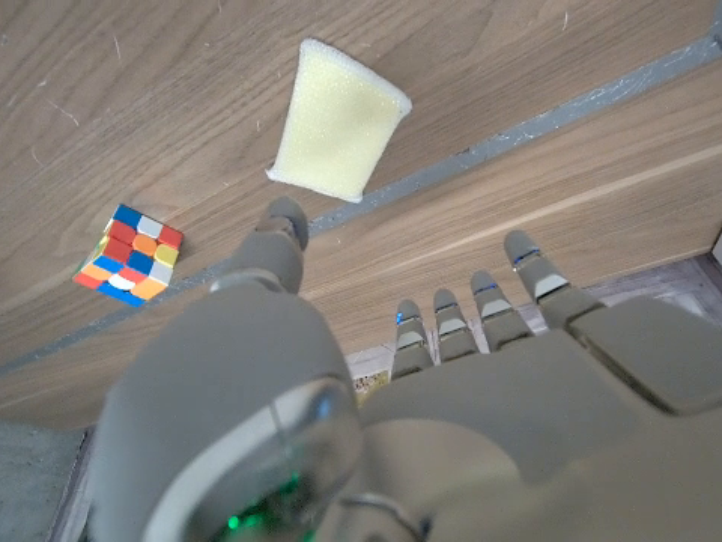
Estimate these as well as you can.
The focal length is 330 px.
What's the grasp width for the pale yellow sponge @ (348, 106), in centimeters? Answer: 7.3 centimetres
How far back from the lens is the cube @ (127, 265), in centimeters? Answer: 28.8 centimetres
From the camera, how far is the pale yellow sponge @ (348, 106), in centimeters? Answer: 23.3 centimetres
